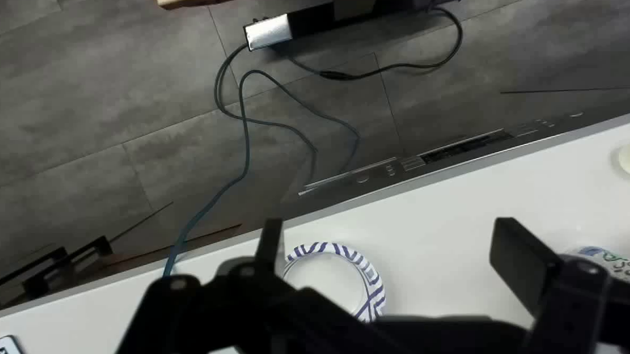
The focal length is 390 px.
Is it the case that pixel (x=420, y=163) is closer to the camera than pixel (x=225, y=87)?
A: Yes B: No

A

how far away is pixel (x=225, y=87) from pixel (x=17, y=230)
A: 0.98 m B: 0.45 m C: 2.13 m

A

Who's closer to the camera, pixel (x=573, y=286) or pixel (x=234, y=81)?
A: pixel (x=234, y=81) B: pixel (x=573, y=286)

B

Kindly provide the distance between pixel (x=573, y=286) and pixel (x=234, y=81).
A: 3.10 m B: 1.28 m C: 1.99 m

B

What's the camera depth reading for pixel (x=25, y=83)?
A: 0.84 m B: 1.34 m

B

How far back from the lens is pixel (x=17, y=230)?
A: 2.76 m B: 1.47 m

B

